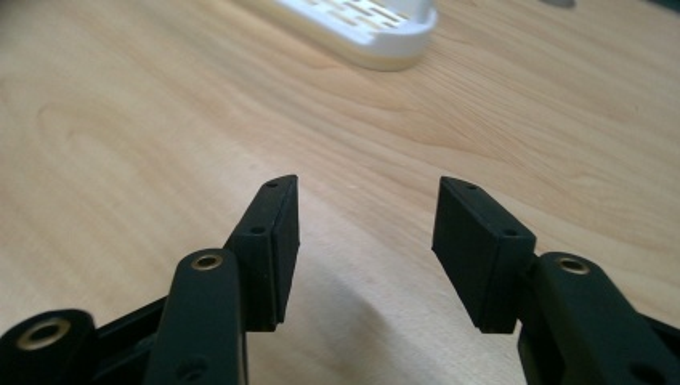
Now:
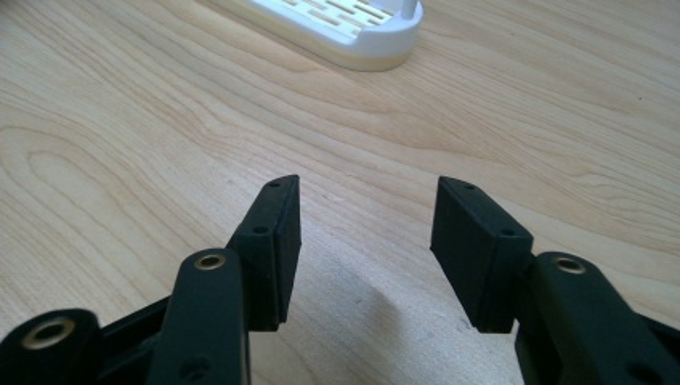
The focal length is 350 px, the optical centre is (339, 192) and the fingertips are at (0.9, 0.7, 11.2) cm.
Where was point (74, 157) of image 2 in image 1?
[108, 139]
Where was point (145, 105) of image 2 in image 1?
[174, 92]
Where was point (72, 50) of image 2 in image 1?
[109, 36]
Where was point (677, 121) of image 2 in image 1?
[670, 130]
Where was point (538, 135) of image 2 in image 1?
[539, 137]
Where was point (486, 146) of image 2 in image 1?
[491, 146]
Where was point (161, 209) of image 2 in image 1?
[187, 189]
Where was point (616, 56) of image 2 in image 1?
[616, 68]
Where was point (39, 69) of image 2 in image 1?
[77, 54]
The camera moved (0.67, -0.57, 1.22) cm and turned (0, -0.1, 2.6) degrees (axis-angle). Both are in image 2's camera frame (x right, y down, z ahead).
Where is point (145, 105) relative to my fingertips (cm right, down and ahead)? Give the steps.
Same point in image 1: (174, 92)
Lens distortion: small
With the camera's turn undone = (174, 92) rotated by (0, 0.1, -2.6) degrees = (170, 100)
Disparity in x = 170 - 145 = 25 px
Pixels from centre = 170 - 339 = -169 px
Depth = (focal length * move right - pixels from centre * move ahead) / disparity = (350 * 0.67 - (-169) * 1.22) / 25 = (234.5 - (-206.18)) / 25 = 440.68 / 25 = 17.6 cm
Right of the camera = (x - centre x) * depth / focal length = (145 - 339) * 17.6 / 350 = -9.8 cm
Down from the camera = (y - centre y) * depth / focal length = (105 - 192) * 17.6 / 350 = -4.4 cm
From the fingertips = (right, down, depth) - fingertips = (-9.8, -4.4, 17.6) - (0.9, 0.7, 11.2) = (-10.7, -5.1, 6.4) cm
Between the fingers? no
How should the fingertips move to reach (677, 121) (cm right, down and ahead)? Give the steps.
Same point in image 1: (670, 130)
Lens distortion: small
With the camera's turn undone = (670, 130) rotated by (0, 0.1, -2.6) degrees = (668, 115)
Disparity in x = 668 - 677 = -9 px, too small to triangulate
Estimated depth: about 21.2 cm
Right of the camera: about 20.7 cm
Down from the camera: about -4.3 cm
From the fingertips = (right, down, depth) - fingertips = (20.7, -4.3, 21.2) - (0.9, 0.7, 11.2) = (19.8, -5.0, 10.0) cm
Between the fingers? no
